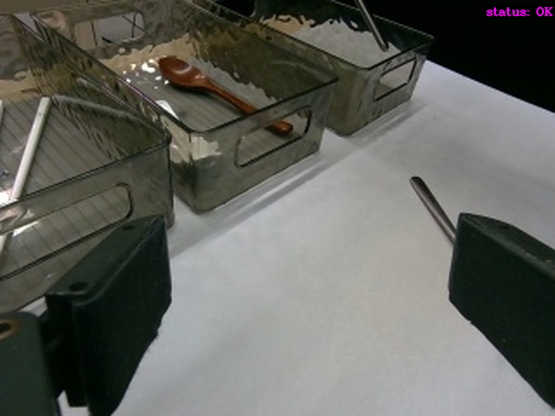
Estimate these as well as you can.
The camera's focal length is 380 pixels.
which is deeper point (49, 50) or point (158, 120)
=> point (49, 50)
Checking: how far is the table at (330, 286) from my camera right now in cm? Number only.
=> 26.1
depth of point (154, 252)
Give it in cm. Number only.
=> 9.0
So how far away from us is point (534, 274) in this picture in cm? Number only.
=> 7.1
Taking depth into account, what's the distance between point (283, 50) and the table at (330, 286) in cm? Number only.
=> 22.8
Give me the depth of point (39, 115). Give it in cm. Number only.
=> 35.5
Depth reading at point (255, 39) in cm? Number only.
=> 38.0
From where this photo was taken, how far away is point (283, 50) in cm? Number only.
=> 35.7
